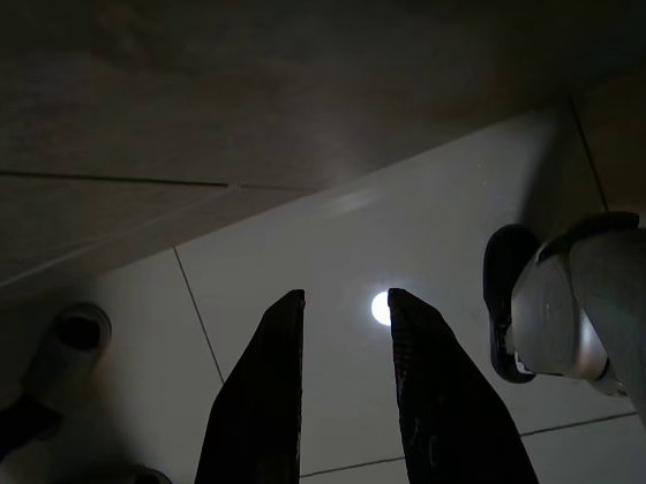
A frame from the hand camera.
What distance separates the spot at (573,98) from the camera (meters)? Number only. 0.547
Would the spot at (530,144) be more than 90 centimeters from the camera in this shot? no
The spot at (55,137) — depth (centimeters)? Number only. 14.4
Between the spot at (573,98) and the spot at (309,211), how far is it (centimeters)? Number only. 35.4
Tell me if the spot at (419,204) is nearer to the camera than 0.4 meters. no
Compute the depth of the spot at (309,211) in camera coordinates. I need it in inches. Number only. 25.3
